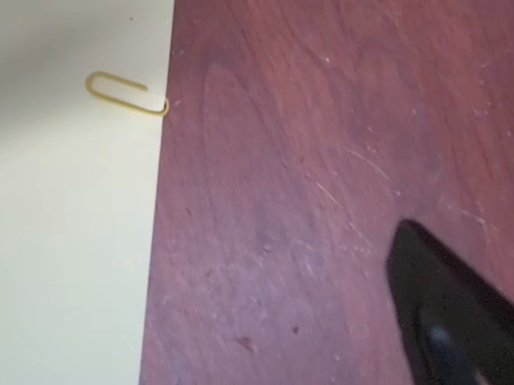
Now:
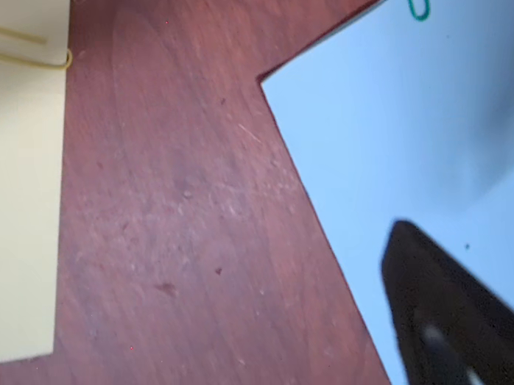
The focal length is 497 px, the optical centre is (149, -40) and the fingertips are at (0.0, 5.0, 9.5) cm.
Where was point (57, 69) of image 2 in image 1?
[155, 115]
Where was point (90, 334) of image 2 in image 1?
[173, 381]
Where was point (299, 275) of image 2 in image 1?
[374, 343]
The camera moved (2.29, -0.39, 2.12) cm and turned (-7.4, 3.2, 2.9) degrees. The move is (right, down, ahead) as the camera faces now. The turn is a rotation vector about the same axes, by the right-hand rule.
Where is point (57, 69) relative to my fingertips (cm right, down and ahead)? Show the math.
In image 1: (155, 115)
Lens distortion: small
Corrected for the turn = (155, 115) rotated by (7.4, -3.2, -2.9) degrees = (133, 47)
Disparity in x = 133 - 57 = 76 px
Pixels from centre = 133 - 149 = -16 px
Depth = (focal length · move right - pixels from centre · move ahead) / disparity = (497 · 2.29 - (-16) · 2.12) / 76 = (1138.13 - (-33.92)) / 76 = 1172.05 / 76 = 15.4 cm
Right of the camera ≈ -2.9 cm
Down from the camera ≈ 3.2 cm
From the fingertips = (right, down, depth) - fingertips = (-2.9, 3.2, 15.4) - (0.0, 5.0, 9.5) = (-2.9, -1.8, 5.9) cm
Between the fingers? no
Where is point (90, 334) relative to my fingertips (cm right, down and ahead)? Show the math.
In image 1: (173, 381)
Lens distortion: small
Corrected for the turn = (173, 381) rotated by (7.4, -3.2, -2.9) degrees = (162, 280)
Disparity in x = 162 - 90 = 72 px
Pixels from centre = 162 - 149 = 13 px
Depth = (focal length · move right - pixels from centre · move ahead) / disparity = (497 · 2.29 - 13 · 2.12) / 72 = (1138.13 - 27.56) / 72 = 1110.57 / 72 = 15.4 cm
Right of the camera ≈ -1.8 cm
Down from the camera ≈ 10.9 cm
From the fingertips = (right, down, depth) - fingertips = (-1.8, 10.9, 15.4) - (0.0, 5.0, 9.5) = (-1.8, 5.9, 5.9) cm
Between the fingers? no
